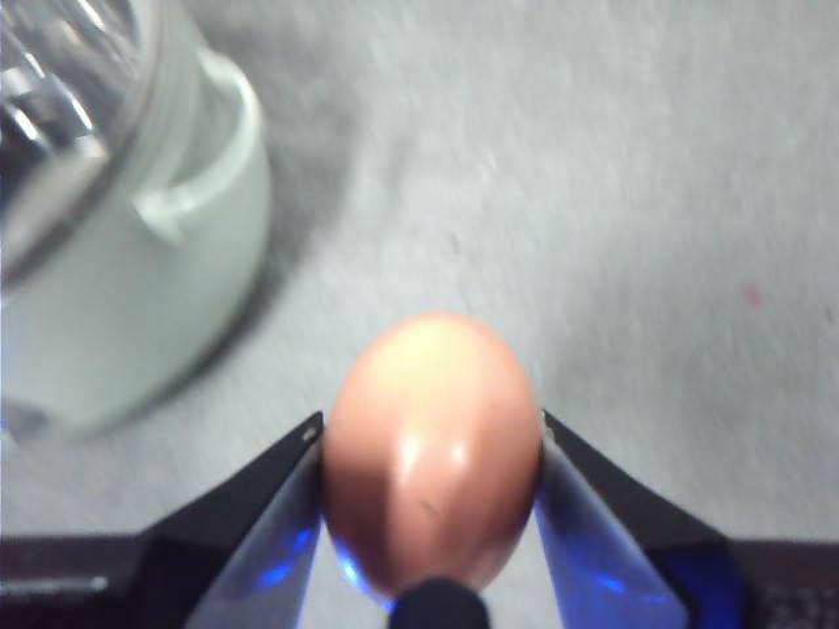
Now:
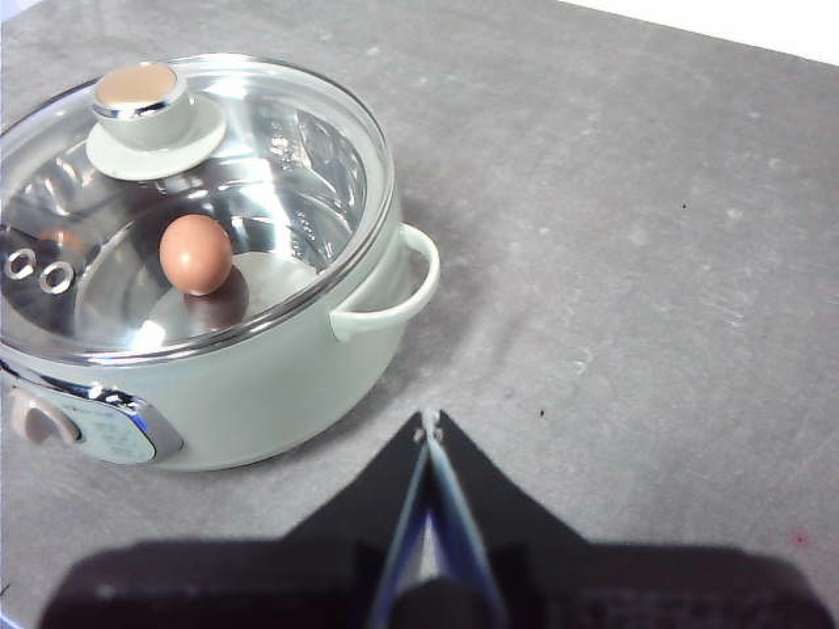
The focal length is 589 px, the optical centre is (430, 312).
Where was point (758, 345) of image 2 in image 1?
[676, 88]
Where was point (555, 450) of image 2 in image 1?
[477, 278]
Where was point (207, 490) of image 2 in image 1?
[112, 439]
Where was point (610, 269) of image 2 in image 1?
[495, 44]
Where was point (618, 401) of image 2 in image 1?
[534, 202]
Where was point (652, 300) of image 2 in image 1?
[550, 69]
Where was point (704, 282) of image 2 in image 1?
[605, 28]
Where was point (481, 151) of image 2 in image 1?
out of view
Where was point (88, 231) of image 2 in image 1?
out of view
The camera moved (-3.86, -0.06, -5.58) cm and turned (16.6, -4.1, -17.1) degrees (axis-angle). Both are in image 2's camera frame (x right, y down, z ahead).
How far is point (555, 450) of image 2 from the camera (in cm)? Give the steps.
Same point in image 1: (477, 278)
Lens distortion: small
Corrected for the turn = (477, 278) rotated by (-16.6, 4.1, 17.1) degrees = (504, 472)
Parallax in x = 504 − 555 = -51 px
Pixels from centre = 504 − 430 = 74 px
Depth = (focal length × move right − pixels from centre × move ahead) / parallax = (589 × (-3.86) − 74 × (-5.58)) / (-51) = (-2273.54 − (-412.92)) / (-51) = -1860.62 / (-51) = 36.5 cm
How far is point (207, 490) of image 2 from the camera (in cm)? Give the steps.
Same point in image 1: (112, 439)
Lens distortion: small
Corrected for the turn = (112, 439) rotated by (-16.6, 4.1, 17.1) degrees = (90, 520)
Parallax in x = 90 − 207 = -117 px
Pixels from centre = 90 − 430 = -340 px
Depth = (focal length × move right − pixels from centre × move ahead) / parallax = (589 × (-3.86) − (-340) × (-5.58)) / (-117) = (-2273.54 − 1897.2) / (-117) = -4170.74 / (-117) = 35.6 cm
